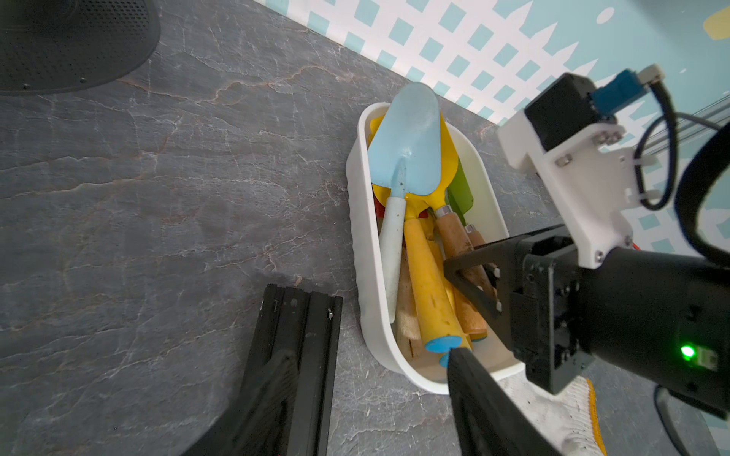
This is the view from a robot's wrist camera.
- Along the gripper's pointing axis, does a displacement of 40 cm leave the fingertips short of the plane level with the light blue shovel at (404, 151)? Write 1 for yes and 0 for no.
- 0
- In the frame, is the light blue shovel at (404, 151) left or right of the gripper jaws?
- right
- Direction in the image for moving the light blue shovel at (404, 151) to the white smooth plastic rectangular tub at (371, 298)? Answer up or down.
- down
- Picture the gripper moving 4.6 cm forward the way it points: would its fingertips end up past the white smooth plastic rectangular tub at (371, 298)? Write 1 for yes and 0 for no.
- 0
